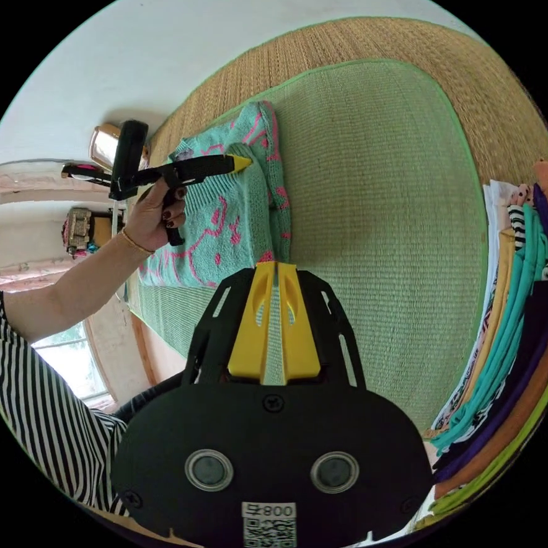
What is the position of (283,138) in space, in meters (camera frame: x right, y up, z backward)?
(0.016, 0.223, -0.236)

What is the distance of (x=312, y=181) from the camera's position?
0.221m

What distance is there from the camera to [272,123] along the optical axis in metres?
0.216

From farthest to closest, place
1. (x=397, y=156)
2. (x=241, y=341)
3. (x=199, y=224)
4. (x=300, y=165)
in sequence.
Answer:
(x=199, y=224)
(x=300, y=165)
(x=397, y=156)
(x=241, y=341)

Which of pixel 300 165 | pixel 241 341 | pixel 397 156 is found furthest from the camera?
pixel 300 165

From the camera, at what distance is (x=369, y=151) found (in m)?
0.173

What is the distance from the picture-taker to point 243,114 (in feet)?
0.746

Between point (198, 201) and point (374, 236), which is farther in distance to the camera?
point (198, 201)

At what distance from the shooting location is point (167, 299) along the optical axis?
500 millimetres

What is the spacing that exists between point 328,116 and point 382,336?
31.9 cm

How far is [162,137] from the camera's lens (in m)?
0.500

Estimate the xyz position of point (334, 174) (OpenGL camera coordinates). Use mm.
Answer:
(81, 133, -202)

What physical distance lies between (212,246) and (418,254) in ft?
0.969

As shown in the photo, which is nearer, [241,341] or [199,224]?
[241,341]

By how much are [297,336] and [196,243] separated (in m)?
0.288

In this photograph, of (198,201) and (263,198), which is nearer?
(263,198)

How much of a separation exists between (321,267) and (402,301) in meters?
0.114

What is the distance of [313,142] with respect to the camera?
20.9 centimetres

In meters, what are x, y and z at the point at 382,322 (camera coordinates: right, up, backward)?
(0.137, -0.061, -0.190)

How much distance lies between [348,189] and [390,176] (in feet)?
0.189

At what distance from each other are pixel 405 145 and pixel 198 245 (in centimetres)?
36.0

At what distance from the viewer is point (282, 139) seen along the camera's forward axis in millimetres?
237

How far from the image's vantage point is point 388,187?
16.9cm
